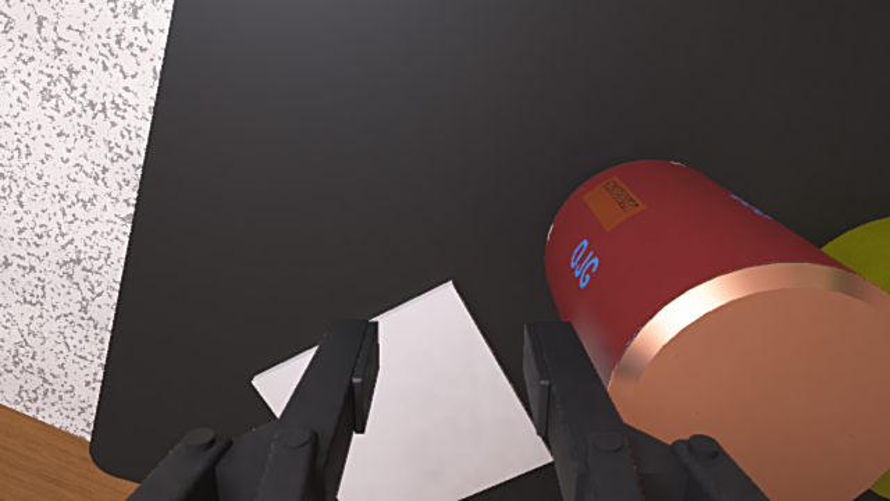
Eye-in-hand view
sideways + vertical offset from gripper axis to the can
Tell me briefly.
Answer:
Move the gripper 2.3 in right and 0.4 in up.
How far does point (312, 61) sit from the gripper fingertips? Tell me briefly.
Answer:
My estimate: 4.9 in.
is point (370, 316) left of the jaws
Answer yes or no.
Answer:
Yes
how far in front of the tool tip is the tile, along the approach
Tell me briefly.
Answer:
Looks like 3.9 in.
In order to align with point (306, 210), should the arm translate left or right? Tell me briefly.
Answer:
I'm going with left.
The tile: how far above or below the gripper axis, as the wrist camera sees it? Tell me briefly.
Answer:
Just 3.1 in down.
